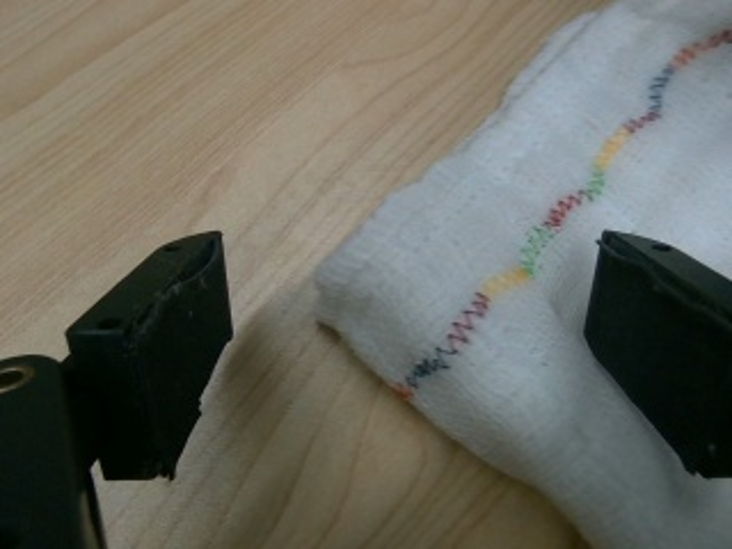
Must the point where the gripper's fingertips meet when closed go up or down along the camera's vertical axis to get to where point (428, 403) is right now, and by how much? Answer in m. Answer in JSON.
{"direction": "down", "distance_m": 0.029}

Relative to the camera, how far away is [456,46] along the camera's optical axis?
143 mm

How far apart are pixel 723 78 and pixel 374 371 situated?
0.372 ft

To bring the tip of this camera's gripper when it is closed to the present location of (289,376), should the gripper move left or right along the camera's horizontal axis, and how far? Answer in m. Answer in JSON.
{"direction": "left", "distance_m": 0.023}

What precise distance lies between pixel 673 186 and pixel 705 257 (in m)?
0.017

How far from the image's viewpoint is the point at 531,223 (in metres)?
0.099

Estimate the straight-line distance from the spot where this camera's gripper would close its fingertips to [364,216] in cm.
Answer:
1.8

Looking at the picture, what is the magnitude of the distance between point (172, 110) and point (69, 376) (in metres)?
0.089

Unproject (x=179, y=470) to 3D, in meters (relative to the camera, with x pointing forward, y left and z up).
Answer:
(0.099, 0.037, -0.039)

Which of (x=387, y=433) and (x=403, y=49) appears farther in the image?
(x=403, y=49)

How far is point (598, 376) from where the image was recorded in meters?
0.088

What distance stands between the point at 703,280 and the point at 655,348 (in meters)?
0.013

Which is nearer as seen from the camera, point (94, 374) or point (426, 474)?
point (94, 374)

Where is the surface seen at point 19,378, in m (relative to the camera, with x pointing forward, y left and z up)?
(0.063, 0.044, -0.013)

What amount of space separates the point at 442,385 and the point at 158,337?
4.6 centimetres

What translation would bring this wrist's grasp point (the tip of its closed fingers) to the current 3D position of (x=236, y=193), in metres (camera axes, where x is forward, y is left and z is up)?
(0.016, 0.039, 0.015)

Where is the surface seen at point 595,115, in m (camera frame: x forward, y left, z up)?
(0.113, -0.053, 0.037)

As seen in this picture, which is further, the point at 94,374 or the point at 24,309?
the point at 24,309

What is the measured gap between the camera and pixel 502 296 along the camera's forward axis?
8.8 cm

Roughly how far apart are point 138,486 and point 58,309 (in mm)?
44

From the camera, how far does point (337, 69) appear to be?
0.139 metres

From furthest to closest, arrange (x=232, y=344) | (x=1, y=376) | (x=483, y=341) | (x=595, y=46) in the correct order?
(x=595, y=46), (x=232, y=344), (x=483, y=341), (x=1, y=376)

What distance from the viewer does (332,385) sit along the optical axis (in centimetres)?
10.5

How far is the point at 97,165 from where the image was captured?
12.6 cm

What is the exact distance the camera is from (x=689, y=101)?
12.1 centimetres

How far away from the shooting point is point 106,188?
124 mm

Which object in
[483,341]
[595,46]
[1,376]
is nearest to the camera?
[1,376]
